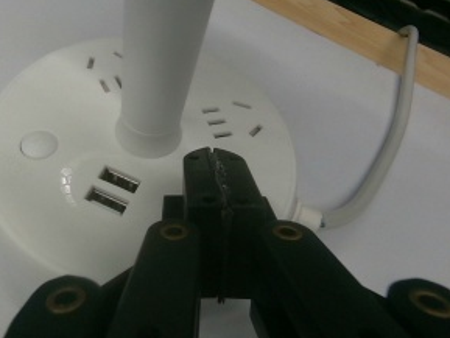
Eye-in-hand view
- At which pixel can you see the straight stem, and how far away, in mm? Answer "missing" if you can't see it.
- (162, 52), 87 millimetres
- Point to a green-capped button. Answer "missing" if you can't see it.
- missing
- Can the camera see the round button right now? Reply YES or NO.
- YES
